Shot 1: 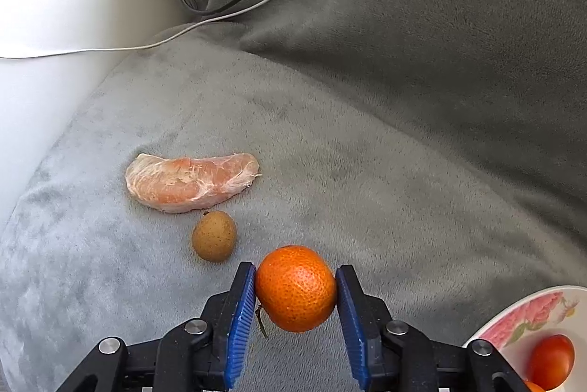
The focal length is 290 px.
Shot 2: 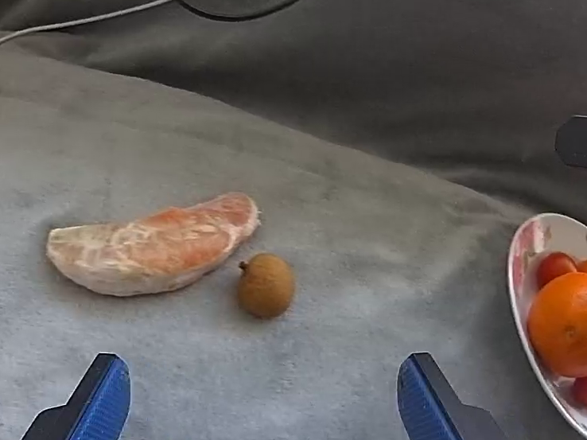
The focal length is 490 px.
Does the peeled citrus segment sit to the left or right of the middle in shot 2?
Left.
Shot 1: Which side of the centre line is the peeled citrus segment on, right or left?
Left.
